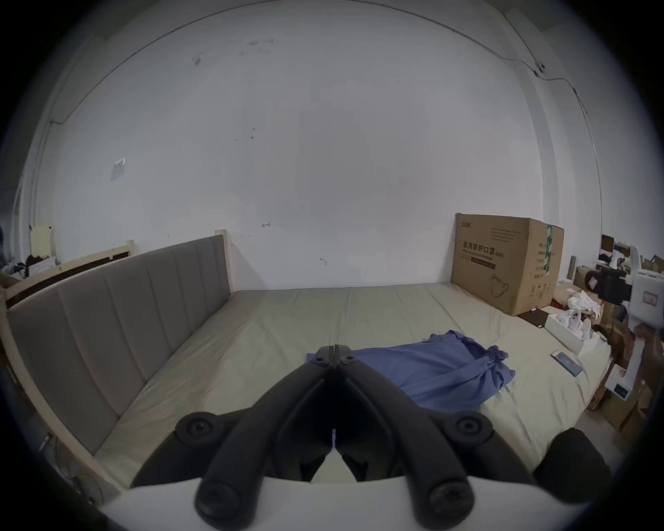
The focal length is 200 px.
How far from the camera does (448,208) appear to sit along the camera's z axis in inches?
45.04

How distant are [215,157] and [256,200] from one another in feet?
1.345

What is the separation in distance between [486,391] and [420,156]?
125.4 centimetres

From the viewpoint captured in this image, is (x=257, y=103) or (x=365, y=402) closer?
(x=365, y=402)

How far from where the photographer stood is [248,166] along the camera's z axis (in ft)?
3.233

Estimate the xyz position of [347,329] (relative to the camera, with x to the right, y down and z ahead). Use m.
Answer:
(0.058, 0.241, 0.724)

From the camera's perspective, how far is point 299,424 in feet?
0.198

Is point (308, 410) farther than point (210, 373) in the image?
No

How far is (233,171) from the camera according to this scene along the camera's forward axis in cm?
98.2

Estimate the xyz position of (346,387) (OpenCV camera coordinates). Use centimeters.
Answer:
(0.6, 5.4, 7.8)

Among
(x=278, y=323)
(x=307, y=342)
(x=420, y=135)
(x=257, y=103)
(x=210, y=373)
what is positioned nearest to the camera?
(x=210, y=373)

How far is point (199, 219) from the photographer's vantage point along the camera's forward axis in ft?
3.357

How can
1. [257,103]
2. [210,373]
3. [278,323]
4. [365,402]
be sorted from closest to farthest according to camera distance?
[365,402] < [210,373] < [278,323] < [257,103]

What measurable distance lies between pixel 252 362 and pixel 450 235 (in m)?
1.351

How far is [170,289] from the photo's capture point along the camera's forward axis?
0.535 meters

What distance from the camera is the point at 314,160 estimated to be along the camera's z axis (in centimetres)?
101.5

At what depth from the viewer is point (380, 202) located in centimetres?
110.5

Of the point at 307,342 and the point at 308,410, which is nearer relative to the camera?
the point at 308,410

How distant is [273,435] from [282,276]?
1.149 m

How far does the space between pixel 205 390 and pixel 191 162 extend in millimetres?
1254

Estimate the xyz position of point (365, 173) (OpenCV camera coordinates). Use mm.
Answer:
(195, -543, 1056)

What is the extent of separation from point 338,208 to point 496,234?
36.22 inches

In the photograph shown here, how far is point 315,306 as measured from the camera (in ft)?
3.060
